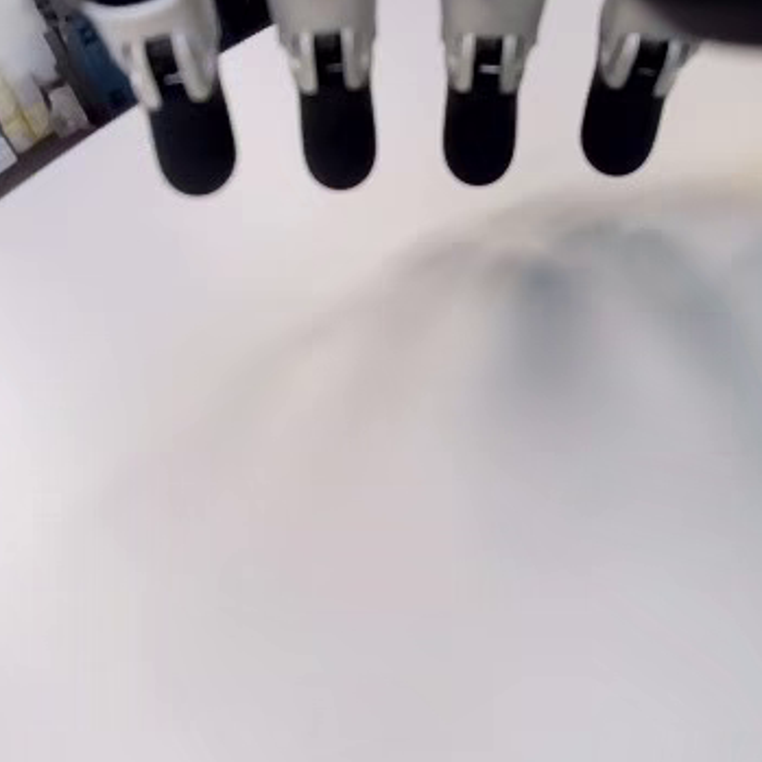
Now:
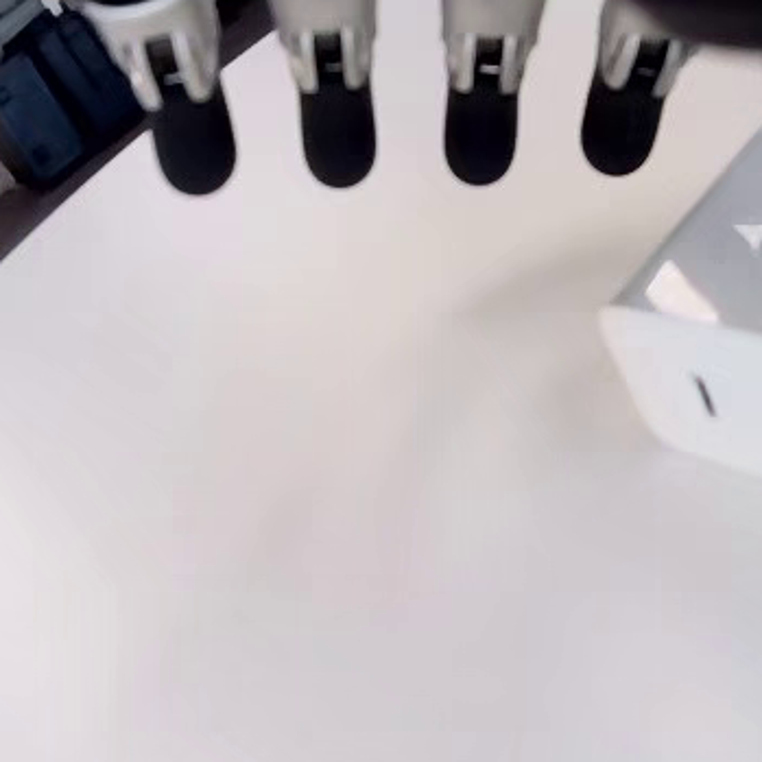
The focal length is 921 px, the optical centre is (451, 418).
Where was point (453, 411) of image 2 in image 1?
[597, 196]
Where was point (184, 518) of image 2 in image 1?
[289, 290]
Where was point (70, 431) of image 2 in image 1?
[161, 242]
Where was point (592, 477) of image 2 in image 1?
[750, 237]
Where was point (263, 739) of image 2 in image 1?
[367, 459]
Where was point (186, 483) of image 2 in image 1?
[293, 265]
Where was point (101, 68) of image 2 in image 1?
hidden
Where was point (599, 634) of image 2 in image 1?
out of view
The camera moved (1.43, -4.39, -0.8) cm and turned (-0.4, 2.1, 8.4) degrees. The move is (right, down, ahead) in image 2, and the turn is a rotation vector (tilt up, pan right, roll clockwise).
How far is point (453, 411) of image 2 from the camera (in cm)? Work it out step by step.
Match in image 1: (597, 196)
Lens distortion: too large to triangulate
Depth ≈ 17.3 cm
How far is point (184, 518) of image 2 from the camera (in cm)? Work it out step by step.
Match in image 1: (289, 290)
Lens distortion: too large to triangulate
Depth ≈ 19.3 cm
